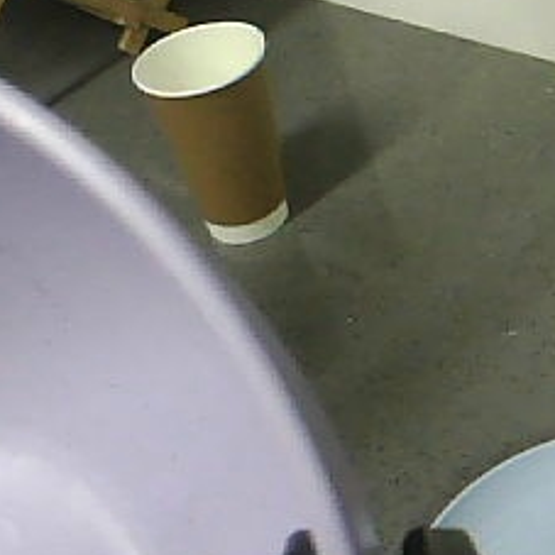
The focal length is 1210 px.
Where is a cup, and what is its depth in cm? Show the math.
Pixel: (201, 79)
Endpoints: (193, 27), (226, 243)
Apparent size = √((226 - 193)² + (243 - 27)²) = 219 px
Real size ≈ 14.4 cm
Distance from the camera = focal length · real size / apparent size = 1210 · 14.4 / 219 = 79.6 cm
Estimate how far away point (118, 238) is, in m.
0.138
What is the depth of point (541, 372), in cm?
68.9
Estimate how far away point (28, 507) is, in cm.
16.3
